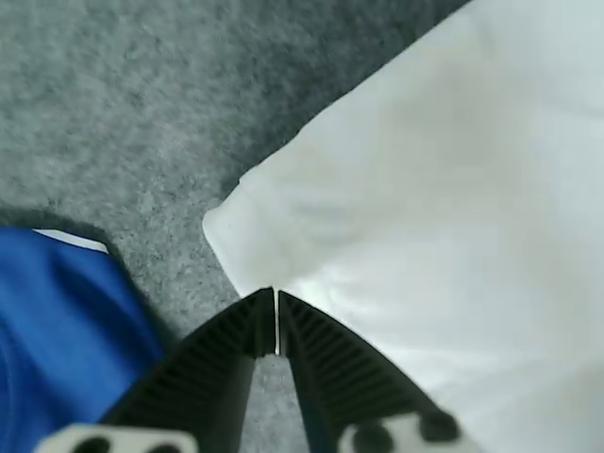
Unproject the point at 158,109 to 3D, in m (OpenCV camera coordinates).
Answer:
(-0.055, -0.046, 0.164)

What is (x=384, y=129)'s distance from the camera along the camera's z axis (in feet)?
0.520

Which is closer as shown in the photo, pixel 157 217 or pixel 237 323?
pixel 237 323

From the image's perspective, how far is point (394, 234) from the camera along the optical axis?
161 millimetres

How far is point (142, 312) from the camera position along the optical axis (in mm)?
180

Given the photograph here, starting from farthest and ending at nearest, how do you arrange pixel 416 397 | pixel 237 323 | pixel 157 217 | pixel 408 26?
pixel 157 217, pixel 408 26, pixel 237 323, pixel 416 397

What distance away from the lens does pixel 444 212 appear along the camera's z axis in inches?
6.44

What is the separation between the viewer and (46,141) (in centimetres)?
17.0

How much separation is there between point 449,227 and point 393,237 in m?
0.023

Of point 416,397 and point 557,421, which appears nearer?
point 416,397

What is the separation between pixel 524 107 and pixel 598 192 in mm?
43

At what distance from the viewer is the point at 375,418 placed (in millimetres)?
82

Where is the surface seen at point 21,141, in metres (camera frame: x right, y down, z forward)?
(-0.112, -0.035, 0.171)

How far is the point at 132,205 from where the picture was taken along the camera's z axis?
17.3cm

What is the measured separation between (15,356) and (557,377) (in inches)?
8.32

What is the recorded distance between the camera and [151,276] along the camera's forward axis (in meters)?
0.180

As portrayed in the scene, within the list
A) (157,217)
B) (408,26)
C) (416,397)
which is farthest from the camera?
(157,217)

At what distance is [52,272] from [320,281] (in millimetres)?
101

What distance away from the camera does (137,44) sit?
6.28 inches

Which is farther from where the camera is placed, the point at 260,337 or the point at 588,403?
the point at 588,403

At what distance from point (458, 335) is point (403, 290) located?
0.029 metres

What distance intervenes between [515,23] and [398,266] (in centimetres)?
9.4

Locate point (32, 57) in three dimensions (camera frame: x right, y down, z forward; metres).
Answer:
(-0.103, -0.065, 0.163)
